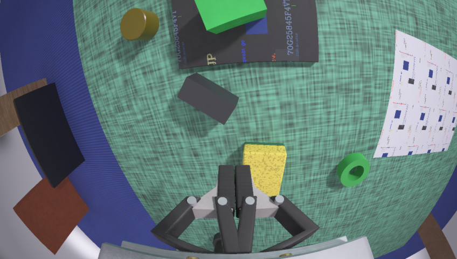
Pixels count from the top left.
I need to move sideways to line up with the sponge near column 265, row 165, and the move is 0.05 meters to the right.
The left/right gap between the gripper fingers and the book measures 0.02 meters to the right.
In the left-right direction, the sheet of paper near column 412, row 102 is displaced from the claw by 0.30 meters to the right.
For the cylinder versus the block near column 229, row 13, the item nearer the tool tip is the block.
